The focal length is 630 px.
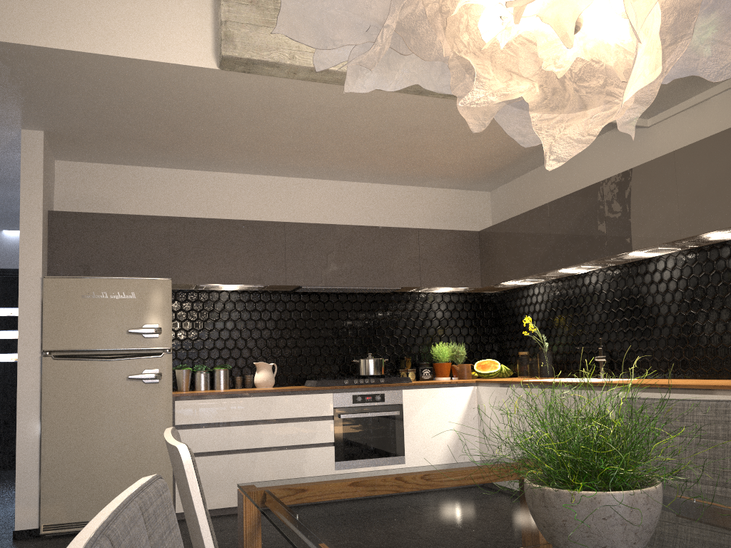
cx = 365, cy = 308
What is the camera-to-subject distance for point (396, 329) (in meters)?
5.80

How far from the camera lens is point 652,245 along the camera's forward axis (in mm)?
3865

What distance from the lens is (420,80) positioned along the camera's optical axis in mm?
1641

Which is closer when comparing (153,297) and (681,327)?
(681,327)

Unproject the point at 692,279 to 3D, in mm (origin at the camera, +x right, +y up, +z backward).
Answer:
(2069, 186, -3996)

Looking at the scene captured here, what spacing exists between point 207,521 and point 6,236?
7375 mm

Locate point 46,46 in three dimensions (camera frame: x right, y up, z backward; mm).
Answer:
(-1637, 1350, -3247)

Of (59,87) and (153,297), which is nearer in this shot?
(59,87)

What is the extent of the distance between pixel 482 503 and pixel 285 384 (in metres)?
4.05

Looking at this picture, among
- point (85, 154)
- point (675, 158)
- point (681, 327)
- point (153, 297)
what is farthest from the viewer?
point (85, 154)

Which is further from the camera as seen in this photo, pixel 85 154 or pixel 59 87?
pixel 85 154

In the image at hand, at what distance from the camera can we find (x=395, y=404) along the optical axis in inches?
200

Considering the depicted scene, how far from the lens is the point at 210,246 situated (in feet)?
16.2

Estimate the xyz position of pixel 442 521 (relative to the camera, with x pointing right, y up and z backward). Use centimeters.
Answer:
(16, -44, -131)

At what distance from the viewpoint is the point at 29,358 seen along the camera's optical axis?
4.19 m

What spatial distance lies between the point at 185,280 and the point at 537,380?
283 centimetres

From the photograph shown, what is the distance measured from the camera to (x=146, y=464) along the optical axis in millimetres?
4307

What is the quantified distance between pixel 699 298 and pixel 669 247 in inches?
14.5

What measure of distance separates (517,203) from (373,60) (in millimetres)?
4780

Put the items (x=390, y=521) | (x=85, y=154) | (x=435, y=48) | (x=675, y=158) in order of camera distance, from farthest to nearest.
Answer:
(x=85, y=154) → (x=675, y=158) → (x=435, y=48) → (x=390, y=521)

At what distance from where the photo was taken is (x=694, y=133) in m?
4.00

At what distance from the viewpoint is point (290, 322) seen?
17.9 ft

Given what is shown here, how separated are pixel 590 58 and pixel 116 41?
2.86m
